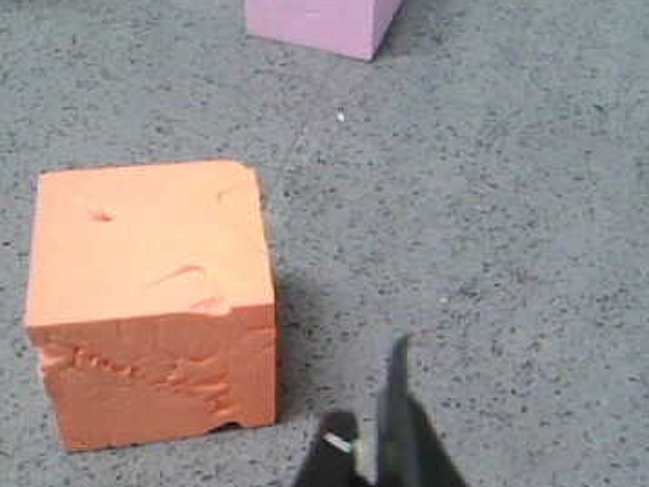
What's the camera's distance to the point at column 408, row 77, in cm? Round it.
41

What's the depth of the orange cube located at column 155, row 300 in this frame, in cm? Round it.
24

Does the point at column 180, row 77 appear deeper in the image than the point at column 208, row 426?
Yep

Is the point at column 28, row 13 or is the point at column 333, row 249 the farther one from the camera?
point at column 28, row 13

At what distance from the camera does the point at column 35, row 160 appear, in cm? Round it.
36

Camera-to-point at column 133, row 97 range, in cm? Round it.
39

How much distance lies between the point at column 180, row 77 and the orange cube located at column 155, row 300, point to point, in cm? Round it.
19

